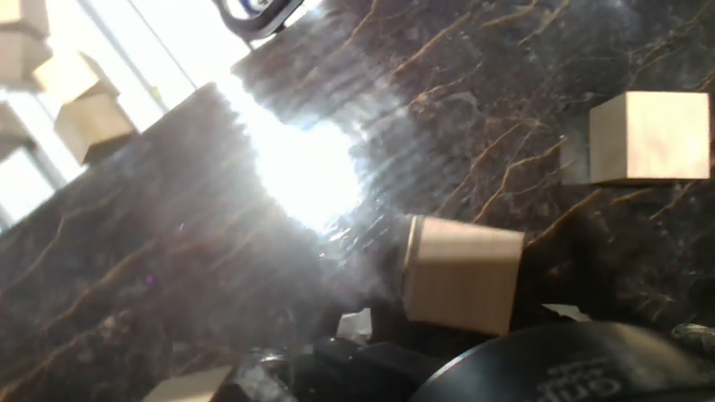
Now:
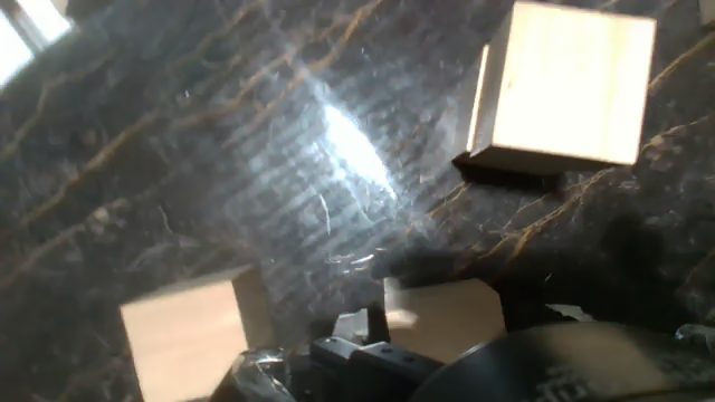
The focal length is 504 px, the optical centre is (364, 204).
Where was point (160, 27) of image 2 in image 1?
[159, 171]
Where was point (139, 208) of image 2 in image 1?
[139, 318]
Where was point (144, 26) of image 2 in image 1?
[146, 170]
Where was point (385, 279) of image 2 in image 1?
hidden
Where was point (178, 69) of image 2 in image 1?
[173, 206]
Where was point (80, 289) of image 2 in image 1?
[91, 383]
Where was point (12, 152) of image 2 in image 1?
[35, 270]
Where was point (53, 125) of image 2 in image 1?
[69, 249]
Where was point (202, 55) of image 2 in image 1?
[194, 195]
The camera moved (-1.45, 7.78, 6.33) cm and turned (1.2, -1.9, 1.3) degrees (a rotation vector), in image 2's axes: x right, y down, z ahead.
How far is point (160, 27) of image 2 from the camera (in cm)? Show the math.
Same point in image 1: (159, 171)
Lens distortion: small
Without the rotation = (159, 171) rotated by (-1.2, 1.9, -1.3) degrees = (178, 186)
Disparity in y = 186 − 27 = 159 px
Pixels from centre = 186 − 204 = -18 px
Depth = (focal length × move down − pixels from centre × move ahead) / disparity = (504 × 7.78 − (-18) × 6.33) / 159 = (3921.12 − (-113.94)) / 159 = 4035.06 / 159 = 25.4 cm
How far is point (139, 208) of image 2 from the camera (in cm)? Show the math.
Same point in image 1: (139, 318)
Lens distortion: small
Without the rotation = (139, 318) rotated by (-1.2, 1.9, -1.3) degrees = (160, 332)
Disparity in y = 332 − 208 = 124 px
Pixels from centre = 332 − 204 = 128 px
Depth = (focal length × move down − pixels from centre × move ahead) / disparity = (504 × 7.78 − 128 × 6.33) / 124 = (3921.12 − 810.24) / 124 = 3110.88 / 124 = 25.1 cm
